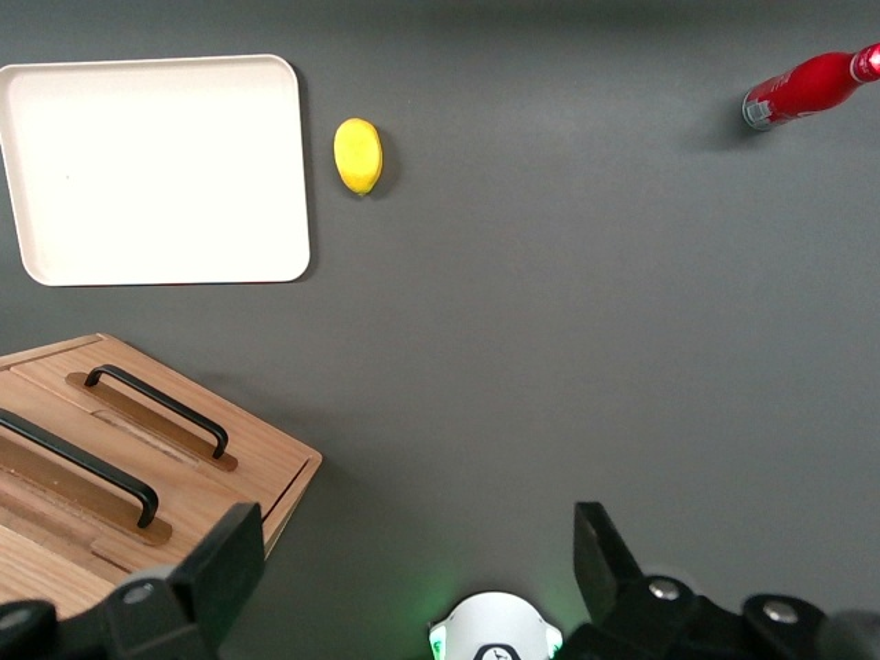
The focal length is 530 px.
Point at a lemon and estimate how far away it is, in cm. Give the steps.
Position in the image: (355, 143)
Opposite edges: (358, 118), (358, 193)
Apparent size = 193 - 118 = 75 px
Real size: about 8.4 cm
Distance from the camera = focal length * real size / apparent size = 530 * 8.4 / 75 = 59.4 cm
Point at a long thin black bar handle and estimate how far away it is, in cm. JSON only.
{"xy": [10, 420], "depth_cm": 43.9}
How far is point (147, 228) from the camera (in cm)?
67.5
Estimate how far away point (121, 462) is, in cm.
50.7
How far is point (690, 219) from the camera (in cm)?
65.0
